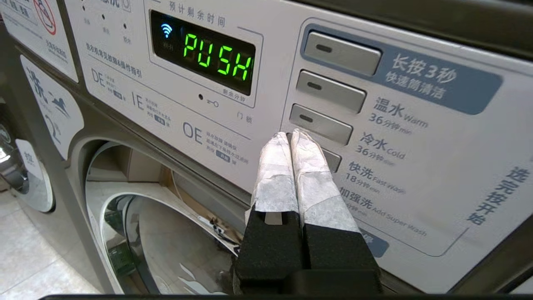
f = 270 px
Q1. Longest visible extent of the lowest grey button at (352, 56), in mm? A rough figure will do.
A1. Around 28 mm.

